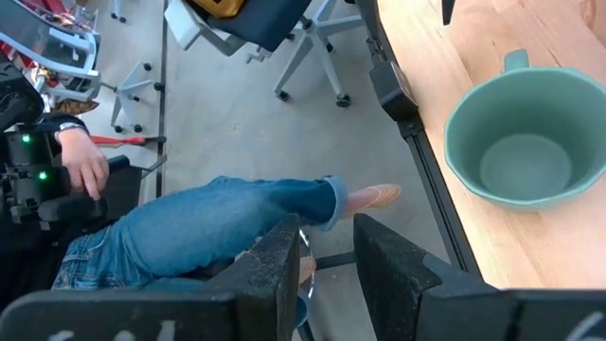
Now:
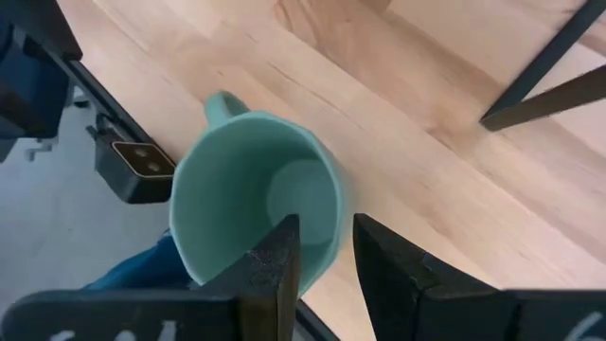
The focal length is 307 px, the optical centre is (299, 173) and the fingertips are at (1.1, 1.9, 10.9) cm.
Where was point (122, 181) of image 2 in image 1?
[387, 90]
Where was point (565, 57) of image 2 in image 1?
out of view
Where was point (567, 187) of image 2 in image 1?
out of view
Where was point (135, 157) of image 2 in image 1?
[400, 77]
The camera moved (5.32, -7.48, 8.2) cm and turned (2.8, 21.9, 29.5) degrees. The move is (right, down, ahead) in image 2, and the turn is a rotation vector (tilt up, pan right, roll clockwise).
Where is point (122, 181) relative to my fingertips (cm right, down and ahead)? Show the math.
In image 1: (387, 90)
Lens distortion: small
Corrected for the turn = (387, 90) rotated by (-2.8, -21.9, -29.5) degrees = (225, 104)
Parallax in x = 225 − 122 = 103 px
Pixels from centre = 225 − 299 = -74 px
Depth = (focal length × move right − pixels from centre × move ahead) / parallax = (307 × 5.32 − (-74) × 8.2) / 103 = (1633.24 − (-606.8)) / 103 = 2240.04 / 103 = 21.7 cm
Right of the camera = (x − centre x) × depth / focal length = (122 − 299) × 21.7 / 307 = -12.5 cm
Down from the camera = (y − centre y) × depth / focal length = (181 − 173) × 21.7 / 307 = 0.6 cm
From the fingertips = (right, down, depth) − fingertips = (-12.5, 0.6, 21.7) − (1.1, 1.9, 10.9) = (-13.6, -1.3, 10.8) cm
Would the fingertips close on that exact spot? no
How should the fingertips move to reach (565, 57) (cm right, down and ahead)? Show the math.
In image 1: out of view, so can't triangulate
Estimated depth ≈ 17.4 cm
Right of the camera ≈ 15.3 cm
Down from the camera ≈ -6.7 cm
From the fingertips = (right, down, depth) − fingertips = (15.3, -6.7, 17.4) − (1.1, 1.9, 10.9) = (14.2, -8.6, 6.5) cm
Would the fingertips close on that exact spot? no
